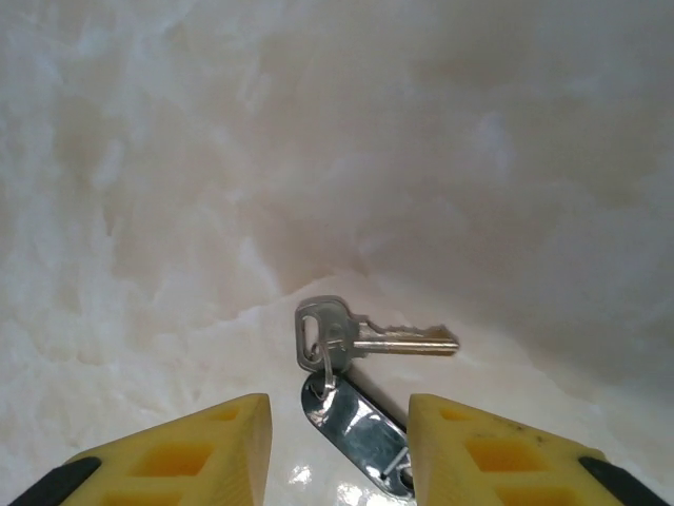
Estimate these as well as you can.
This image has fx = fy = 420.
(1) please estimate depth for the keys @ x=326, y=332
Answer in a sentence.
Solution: Relative to the camera, the keys @ x=326, y=332 sit at a depth of 13.6 cm.
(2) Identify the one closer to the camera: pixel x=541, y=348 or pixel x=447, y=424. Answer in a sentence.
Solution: Looking at pixel x=541, y=348 and pixel x=447, y=424, the camera sits closer to pixel x=447, y=424.
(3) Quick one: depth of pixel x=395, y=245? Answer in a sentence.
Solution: In camera coordinates, pixel x=395, y=245 has a depth of 12.5 cm.
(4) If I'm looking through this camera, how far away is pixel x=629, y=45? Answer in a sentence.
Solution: The distance from the camera to pixel x=629, y=45 comes out to 9.8 cm.
